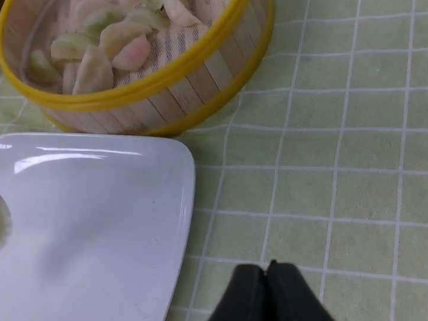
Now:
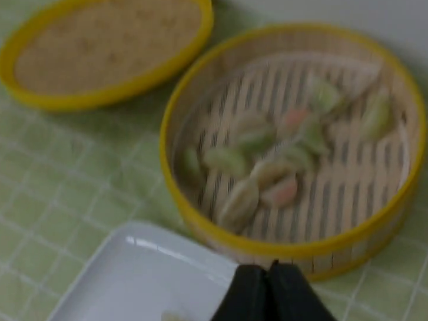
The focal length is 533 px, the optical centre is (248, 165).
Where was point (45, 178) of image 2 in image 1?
out of view
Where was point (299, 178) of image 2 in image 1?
[151, 37]
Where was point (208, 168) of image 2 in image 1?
[61, 63]
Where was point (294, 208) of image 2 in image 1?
[153, 64]
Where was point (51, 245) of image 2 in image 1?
out of view
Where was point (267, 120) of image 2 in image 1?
[111, 2]
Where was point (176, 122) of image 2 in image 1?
[18, 32]
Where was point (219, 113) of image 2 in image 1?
[65, 17]
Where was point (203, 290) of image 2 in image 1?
[86, 176]
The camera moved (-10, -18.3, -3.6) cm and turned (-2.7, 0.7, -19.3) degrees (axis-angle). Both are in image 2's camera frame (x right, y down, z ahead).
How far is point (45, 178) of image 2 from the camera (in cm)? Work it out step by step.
In image 1: out of view, so can't triangulate
Depth by eye ~ 62.4 cm
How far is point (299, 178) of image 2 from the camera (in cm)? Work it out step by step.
In image 1: (151, 37)
Lens distortion: small
Corrected for the turn = (151, 37) rotated by (2.7, -0.7, 19.3) degrees = (196, -16)
Shift in y = -16 - 178 = -194 px
Pixels from centre = -16 - 165 = -181 px
Depth = (focal length * move down - pixels from centre * move ahead) / shift = (533 * (-18.3) - (-181) * (-3.6)) / (-194) = (-9753.9 - 651.6) / (-194) = -10405.5 / (-194) = 53.6 cm
